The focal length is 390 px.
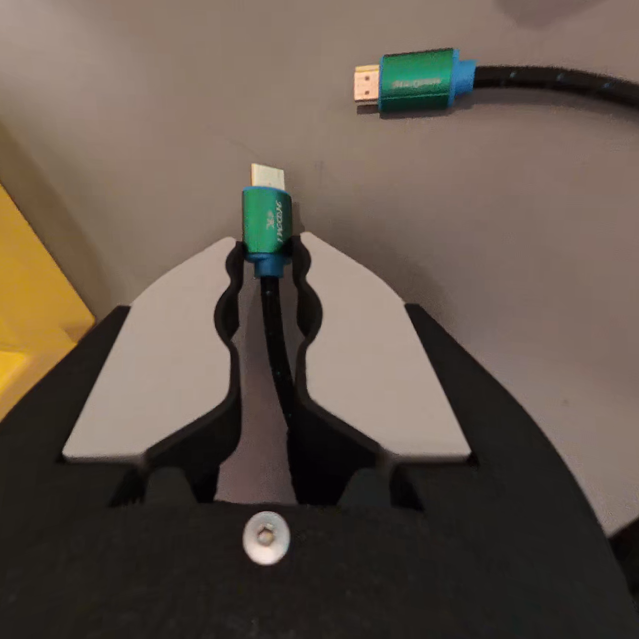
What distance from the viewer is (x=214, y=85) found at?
6.47 inches

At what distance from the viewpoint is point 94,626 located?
0.04 metres

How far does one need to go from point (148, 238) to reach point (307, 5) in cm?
12.8

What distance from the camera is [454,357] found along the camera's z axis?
86mm

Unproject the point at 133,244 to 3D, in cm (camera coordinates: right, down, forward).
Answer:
(-9.3, -3.8, 17.9)

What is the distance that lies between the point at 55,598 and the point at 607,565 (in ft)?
0.22

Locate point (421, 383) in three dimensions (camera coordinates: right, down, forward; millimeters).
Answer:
(19, 12, 79)

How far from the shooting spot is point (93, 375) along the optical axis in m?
0.07

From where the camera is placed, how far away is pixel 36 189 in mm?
190

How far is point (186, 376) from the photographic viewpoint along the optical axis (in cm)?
7.5

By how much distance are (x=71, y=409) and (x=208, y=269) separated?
49 millimetres

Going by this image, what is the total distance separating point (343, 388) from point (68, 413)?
5.0 centimetres

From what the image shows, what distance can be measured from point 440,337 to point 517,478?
1.22 inches

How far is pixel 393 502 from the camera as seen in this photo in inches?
2.76

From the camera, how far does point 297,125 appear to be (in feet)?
0.52

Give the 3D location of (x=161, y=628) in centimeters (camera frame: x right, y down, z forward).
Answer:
(-1.7, 3.3, 4.5)

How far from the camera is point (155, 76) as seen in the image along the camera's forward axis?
0.17 meters

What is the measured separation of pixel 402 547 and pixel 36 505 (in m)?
0.05
